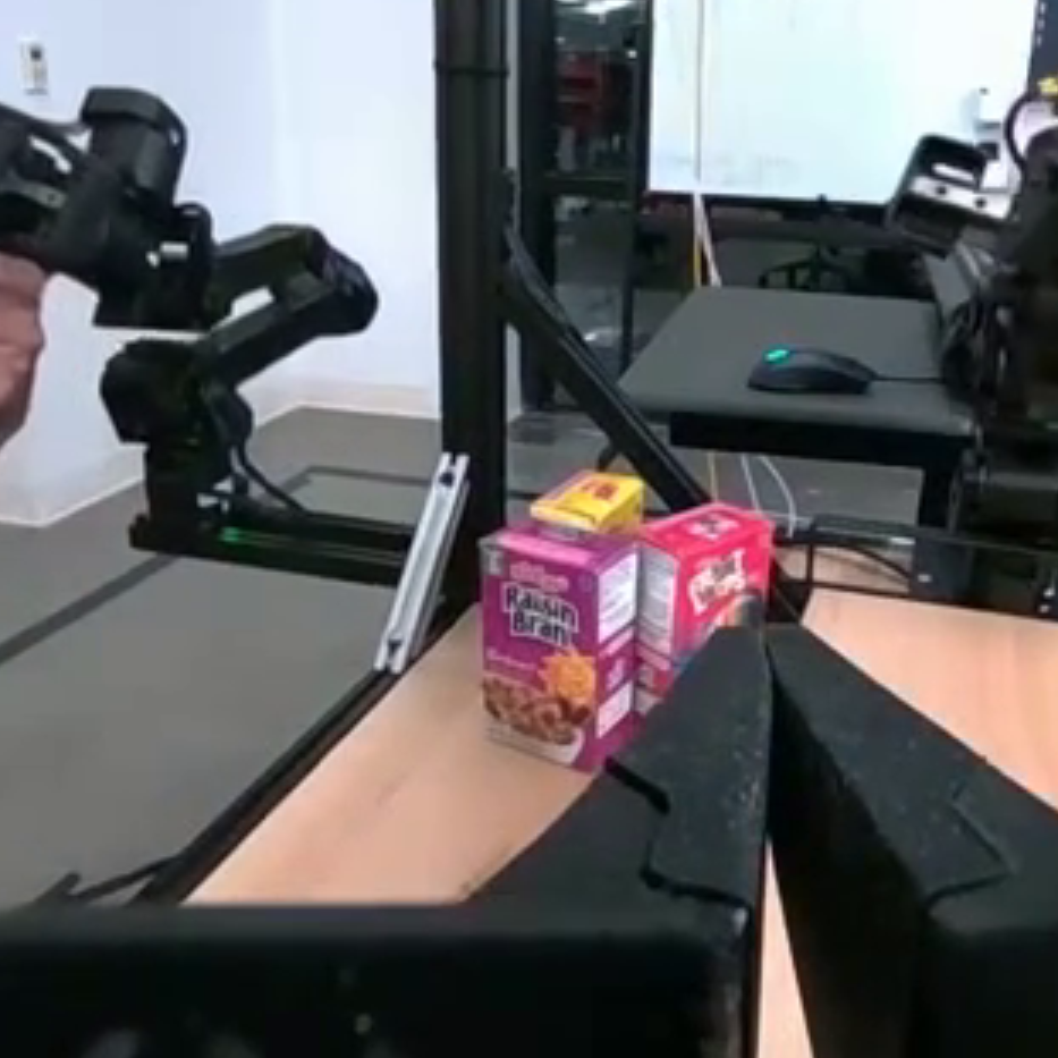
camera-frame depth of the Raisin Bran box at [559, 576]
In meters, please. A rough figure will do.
About 0.57 meters
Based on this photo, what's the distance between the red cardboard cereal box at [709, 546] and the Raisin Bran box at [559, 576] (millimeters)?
About 85 millimeters
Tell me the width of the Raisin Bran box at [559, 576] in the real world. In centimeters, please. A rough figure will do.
About 8 centimeters
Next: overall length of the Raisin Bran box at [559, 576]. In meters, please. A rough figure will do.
About 0.13 meters
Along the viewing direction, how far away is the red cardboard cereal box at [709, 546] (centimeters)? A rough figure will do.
About 60 centimeters
